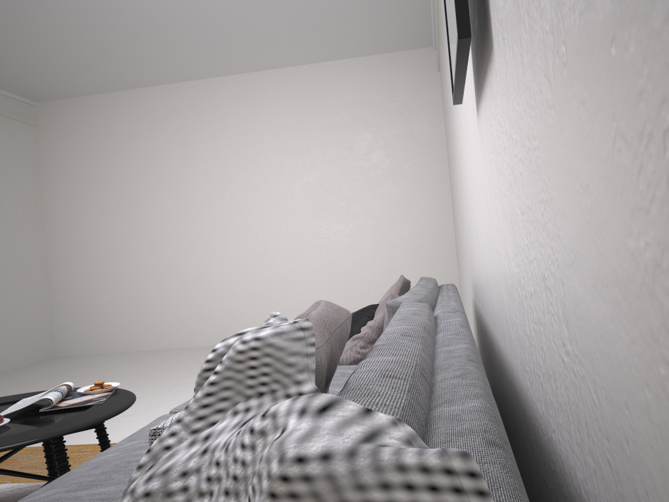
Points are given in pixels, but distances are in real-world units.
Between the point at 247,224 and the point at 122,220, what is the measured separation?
161 centimetres

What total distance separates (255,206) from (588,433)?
6.48m

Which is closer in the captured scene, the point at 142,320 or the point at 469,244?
the point at 469,244

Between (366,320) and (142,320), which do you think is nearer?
(366,320)

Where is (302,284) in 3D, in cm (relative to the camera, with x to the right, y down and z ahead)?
(-65, 39, 682)

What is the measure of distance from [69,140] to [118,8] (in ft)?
9.37

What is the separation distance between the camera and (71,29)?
17.4 feet

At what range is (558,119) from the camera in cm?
64

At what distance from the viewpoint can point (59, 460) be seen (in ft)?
6.31

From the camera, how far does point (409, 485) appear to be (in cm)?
42

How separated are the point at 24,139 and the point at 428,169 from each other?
4929 millimetres

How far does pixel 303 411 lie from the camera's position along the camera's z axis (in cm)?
51

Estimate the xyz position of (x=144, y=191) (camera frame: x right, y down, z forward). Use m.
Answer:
(-2.62, -0.74, 7.11)

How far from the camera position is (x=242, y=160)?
6922mm

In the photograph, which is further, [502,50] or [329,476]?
[502,50]

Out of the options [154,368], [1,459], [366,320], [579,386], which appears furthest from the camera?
[154,368]

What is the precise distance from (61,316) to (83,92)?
2788mm

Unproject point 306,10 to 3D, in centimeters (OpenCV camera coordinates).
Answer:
(-48, -222, 533)

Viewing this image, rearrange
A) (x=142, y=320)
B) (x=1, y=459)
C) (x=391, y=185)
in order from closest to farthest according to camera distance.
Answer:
(x=1, y=459) < (x=391, y=185) < (x=142, y=320)

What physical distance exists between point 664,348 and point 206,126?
7089 mm

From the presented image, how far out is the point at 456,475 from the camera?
428mm

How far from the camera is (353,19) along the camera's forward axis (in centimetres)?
562

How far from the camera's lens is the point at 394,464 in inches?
17.0
